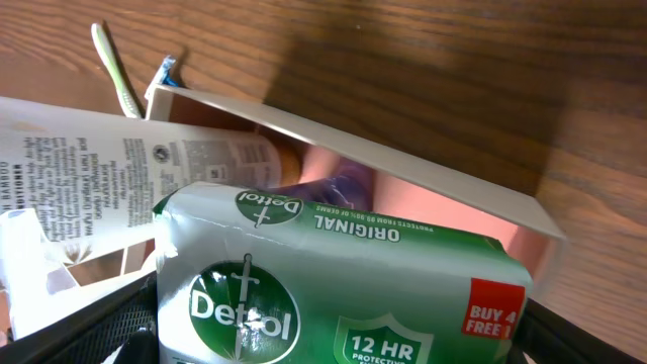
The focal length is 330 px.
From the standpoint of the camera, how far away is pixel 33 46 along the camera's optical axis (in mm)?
412

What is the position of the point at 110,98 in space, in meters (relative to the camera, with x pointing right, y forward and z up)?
(-0.222, 0.343, 0.087)

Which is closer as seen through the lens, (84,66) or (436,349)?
(436,349)

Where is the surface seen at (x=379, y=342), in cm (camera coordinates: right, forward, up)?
(1.3, 7.1, -3.5)

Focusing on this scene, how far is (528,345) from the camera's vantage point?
0.07 m

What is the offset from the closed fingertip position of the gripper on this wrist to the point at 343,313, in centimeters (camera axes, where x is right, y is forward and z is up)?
(0.5, -2.4, 0.6)

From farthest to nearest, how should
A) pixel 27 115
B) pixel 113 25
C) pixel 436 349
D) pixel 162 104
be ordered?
pixel 113 25, pixel 162 104, pixel 27 115, pixel 436 349

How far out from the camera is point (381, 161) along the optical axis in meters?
0.15

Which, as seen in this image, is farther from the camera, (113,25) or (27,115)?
(113,25)

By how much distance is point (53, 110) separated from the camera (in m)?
0.11

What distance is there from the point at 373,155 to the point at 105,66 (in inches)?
13.02

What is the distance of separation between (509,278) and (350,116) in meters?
0.16

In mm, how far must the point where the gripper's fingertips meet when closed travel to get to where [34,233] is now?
95

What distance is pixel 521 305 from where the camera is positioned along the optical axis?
0.222 feet

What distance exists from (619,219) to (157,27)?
366 millimetres

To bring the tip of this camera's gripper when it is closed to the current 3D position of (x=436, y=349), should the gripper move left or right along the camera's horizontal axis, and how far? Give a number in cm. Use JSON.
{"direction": "right", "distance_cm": 2.5}

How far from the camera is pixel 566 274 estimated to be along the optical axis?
0.555 feet

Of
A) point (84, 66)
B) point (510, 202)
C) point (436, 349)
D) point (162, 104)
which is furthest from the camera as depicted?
point (84, 66)

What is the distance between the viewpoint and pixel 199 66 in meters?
0.28

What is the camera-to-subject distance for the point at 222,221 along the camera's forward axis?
73mm

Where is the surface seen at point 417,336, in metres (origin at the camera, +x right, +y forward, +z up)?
(0.021, 0.070, -0.033)

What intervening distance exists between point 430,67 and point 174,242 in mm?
174

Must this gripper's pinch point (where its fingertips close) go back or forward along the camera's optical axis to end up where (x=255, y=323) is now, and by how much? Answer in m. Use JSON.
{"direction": "back", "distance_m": 0.021}

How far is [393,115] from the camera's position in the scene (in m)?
0.20

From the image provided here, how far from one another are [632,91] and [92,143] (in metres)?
0.23

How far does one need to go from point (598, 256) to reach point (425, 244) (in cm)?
14.8
